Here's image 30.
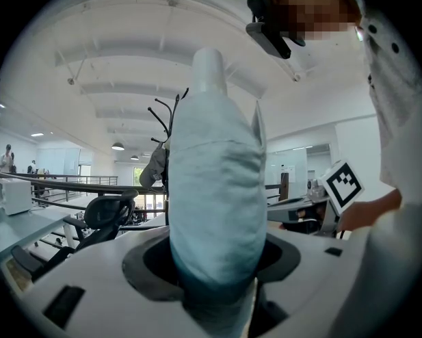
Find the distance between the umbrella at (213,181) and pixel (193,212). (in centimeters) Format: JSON {"answer_cm": 2}
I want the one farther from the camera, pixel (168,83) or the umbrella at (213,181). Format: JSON {"answer": "pixel (168,83)"}
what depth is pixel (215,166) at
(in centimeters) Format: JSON {"answer_cm": 6}
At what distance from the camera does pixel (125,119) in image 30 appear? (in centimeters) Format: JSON {"answer_cm": 345}
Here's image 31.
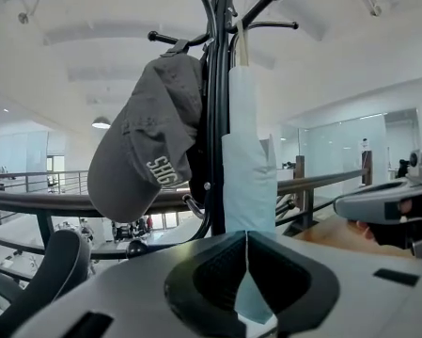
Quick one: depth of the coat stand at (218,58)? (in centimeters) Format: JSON {"answer_cm": 20}
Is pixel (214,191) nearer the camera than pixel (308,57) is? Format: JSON {"answer": true}
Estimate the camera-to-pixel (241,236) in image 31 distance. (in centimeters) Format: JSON {"answer_cm": 10}
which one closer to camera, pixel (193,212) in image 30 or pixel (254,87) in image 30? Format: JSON {"answer": "pixel (193,212) in image 30"}
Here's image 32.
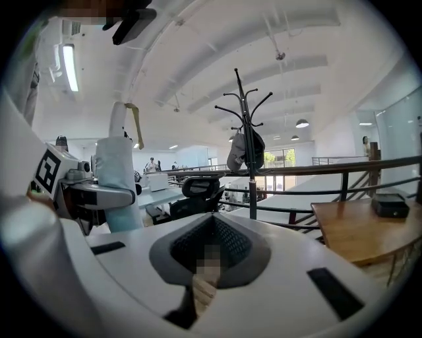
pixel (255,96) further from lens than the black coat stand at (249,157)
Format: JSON {"answer": true}
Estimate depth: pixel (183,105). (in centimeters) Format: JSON {"answer_cm": 362}
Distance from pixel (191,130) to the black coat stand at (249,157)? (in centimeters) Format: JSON {"answer_cm": 496}
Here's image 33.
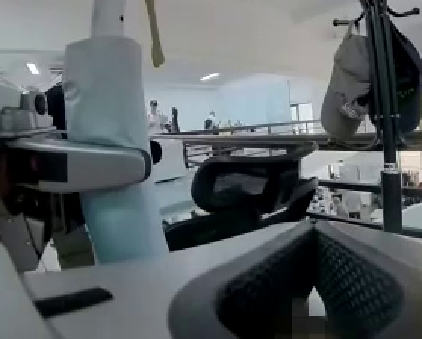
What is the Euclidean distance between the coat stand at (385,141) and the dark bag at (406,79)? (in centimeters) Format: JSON {"answer_cm": 17}
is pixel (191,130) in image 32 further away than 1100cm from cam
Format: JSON {"answer": false}
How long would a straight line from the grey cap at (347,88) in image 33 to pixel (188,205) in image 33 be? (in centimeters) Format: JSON {"answer_cm": 110}
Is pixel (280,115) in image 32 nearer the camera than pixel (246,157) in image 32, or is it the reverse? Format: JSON {"answer": "pixel (246,157) in image 32"}
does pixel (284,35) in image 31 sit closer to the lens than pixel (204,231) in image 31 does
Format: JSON {"answer": false}
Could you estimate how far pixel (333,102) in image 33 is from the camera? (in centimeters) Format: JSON {"answer_cm": 51}
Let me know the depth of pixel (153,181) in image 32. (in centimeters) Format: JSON {"answer_cm": 158}
